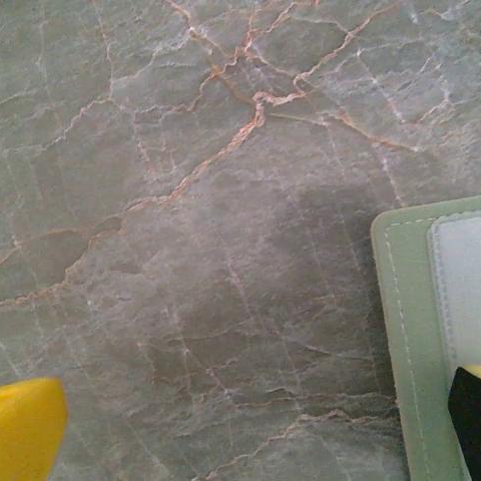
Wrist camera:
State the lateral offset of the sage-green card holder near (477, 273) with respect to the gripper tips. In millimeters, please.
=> 57 to the right
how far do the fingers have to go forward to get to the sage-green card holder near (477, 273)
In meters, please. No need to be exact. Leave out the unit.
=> 0.02
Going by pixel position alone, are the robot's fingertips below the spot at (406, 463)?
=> no
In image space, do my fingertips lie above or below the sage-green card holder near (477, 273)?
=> below
